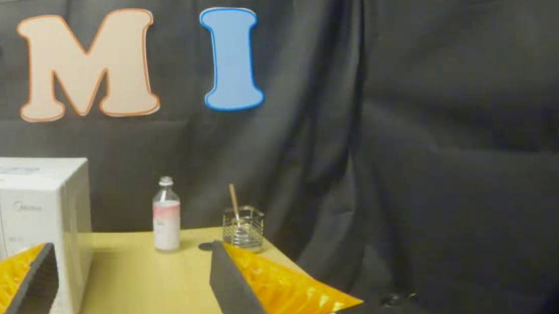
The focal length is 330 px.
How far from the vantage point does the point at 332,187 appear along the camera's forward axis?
1026 millimetres

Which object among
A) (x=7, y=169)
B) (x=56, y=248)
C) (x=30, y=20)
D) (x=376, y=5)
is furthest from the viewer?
(x=376, y=5)

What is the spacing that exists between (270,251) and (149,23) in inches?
27.48

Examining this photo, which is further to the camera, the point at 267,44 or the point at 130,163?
the point at 267,44

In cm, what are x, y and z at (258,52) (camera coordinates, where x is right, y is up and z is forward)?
(-4.5, 31.7, 84.7)

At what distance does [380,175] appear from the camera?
0.969m

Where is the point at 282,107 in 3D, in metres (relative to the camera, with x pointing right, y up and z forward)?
(0.011, 0.148, 0.889)

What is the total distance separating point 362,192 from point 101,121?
2.642 feet

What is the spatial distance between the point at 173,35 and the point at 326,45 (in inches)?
17.33

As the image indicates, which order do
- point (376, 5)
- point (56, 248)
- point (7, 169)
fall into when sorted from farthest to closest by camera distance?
point (376, 5) > point (7, 169) > point (56, 248)

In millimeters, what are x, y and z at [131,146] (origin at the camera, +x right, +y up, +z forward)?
(-364, 26, 746)

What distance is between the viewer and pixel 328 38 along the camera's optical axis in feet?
2.961

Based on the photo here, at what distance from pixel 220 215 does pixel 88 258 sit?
40.9cm

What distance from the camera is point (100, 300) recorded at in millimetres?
438

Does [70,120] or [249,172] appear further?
[249,172]

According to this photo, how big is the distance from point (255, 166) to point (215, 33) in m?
0.413

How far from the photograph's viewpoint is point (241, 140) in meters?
0.869

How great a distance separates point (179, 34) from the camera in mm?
751

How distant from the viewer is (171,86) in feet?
2.506

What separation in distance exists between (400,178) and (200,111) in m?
0.612

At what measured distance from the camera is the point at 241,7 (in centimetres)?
81.0

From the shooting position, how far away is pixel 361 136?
1.003 m

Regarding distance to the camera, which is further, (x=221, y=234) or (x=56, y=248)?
(x=221, y=234)
